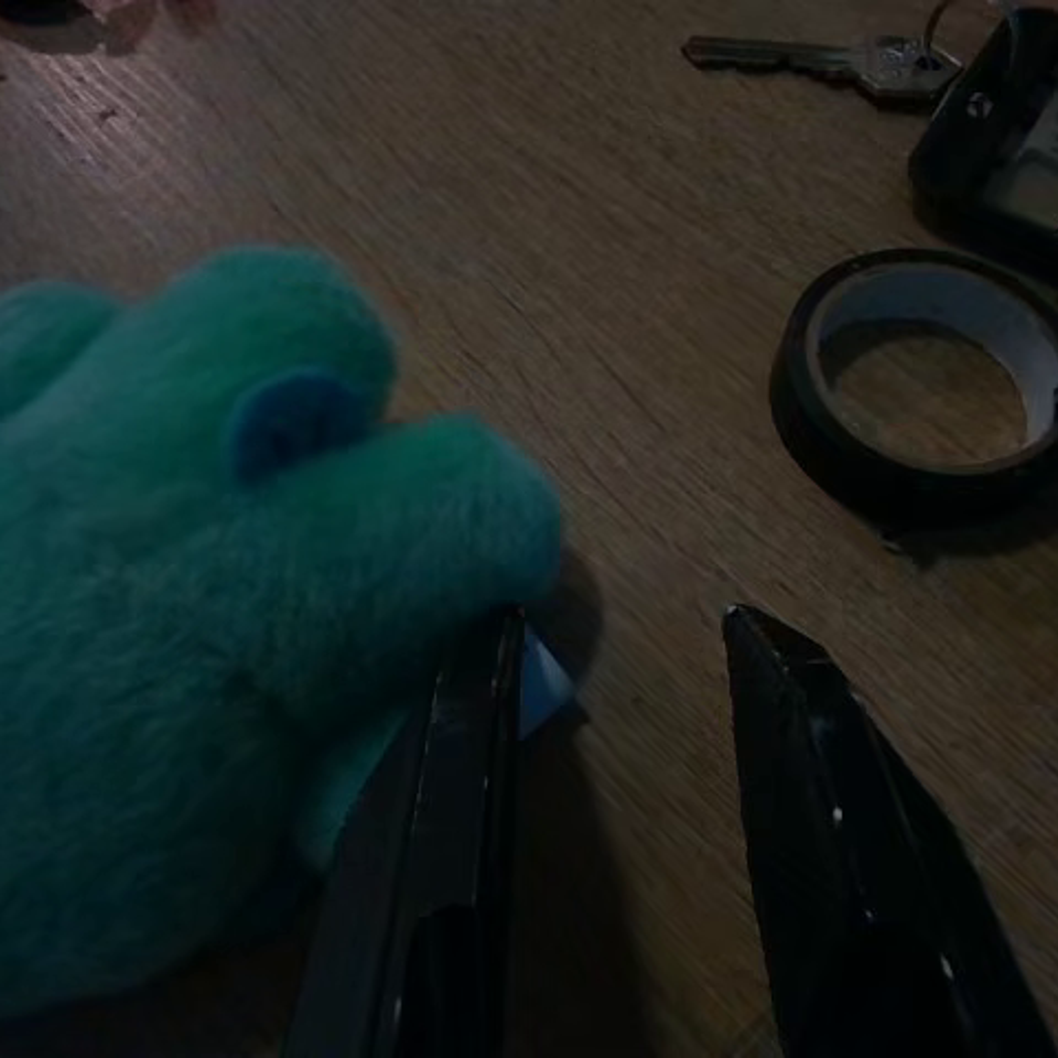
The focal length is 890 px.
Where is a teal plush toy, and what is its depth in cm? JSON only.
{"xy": [142, 598], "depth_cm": 8.6}
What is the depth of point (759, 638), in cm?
10.4
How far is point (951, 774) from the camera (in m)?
0.121
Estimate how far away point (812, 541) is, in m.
0.136
